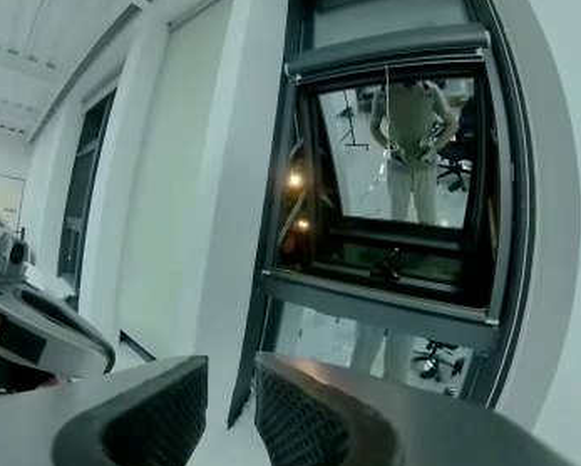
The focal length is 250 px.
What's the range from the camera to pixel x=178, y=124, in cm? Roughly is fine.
Looks like 111 cm.
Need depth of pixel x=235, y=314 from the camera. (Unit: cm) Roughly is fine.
It's 81 cm away.
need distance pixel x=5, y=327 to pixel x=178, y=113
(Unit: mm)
My estimate is 1303 mm.
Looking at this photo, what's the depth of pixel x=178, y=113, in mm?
Its depth is about 1128 mm.
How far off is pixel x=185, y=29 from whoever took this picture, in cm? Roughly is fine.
Somewhere near 124 cm.
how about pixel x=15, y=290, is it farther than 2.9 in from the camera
yes
